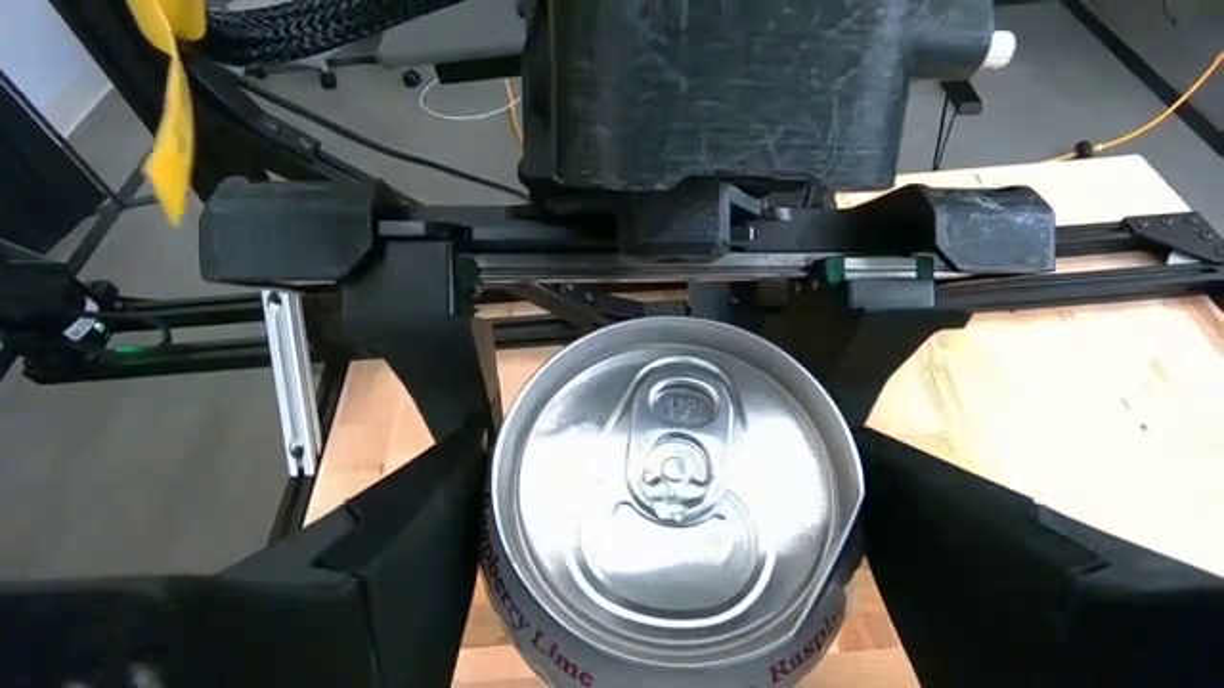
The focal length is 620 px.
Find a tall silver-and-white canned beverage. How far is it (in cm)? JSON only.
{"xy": [677, 476], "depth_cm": 8.8}
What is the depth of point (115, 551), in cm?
136.3
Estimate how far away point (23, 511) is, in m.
1.443
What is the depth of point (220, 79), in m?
0.350
